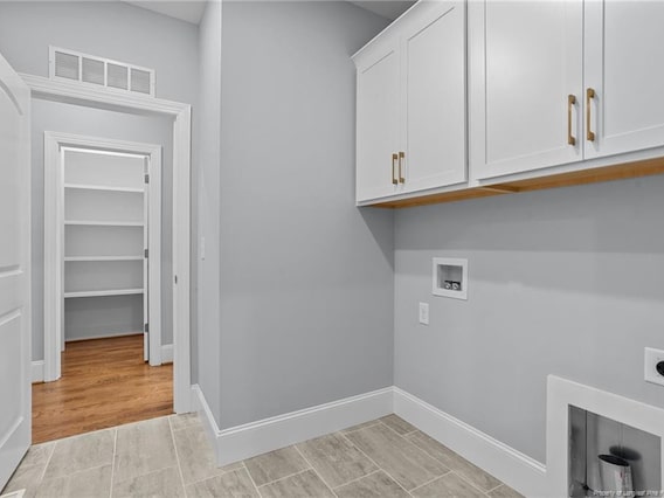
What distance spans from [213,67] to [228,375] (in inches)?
67.7

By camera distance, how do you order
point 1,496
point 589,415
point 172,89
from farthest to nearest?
1. point 172,89
2. point 1,496
3. point 589,415

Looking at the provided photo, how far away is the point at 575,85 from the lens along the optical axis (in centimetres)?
122

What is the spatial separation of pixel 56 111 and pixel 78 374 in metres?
2.35

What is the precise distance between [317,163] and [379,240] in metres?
0.64

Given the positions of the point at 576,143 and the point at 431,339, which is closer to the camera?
the point at 576,143

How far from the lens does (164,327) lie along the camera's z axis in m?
3.89

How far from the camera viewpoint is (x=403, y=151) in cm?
198

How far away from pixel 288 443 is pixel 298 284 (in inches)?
35.8

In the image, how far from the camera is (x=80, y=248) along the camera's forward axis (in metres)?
4.70

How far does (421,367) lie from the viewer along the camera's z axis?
7.61ft

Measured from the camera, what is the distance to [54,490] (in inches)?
71.4

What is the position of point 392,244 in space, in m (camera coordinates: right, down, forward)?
(0.41, -0.03, 2.53)

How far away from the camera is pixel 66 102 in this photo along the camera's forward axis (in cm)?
242

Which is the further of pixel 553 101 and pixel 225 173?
pixel 225 173

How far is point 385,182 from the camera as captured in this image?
7.02 feet

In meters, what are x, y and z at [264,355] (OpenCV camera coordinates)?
(-0.37, 0.60, 2.13)

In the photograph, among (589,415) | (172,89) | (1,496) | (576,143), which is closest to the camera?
(576,143)

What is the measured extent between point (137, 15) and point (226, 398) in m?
2.50

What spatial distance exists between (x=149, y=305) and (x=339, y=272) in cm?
244

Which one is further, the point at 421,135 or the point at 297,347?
the point at 297,347

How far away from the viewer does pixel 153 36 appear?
2.60 m

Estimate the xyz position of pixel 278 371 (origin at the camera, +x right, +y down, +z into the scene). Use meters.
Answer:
(-0.30, 0.70, 2.17)
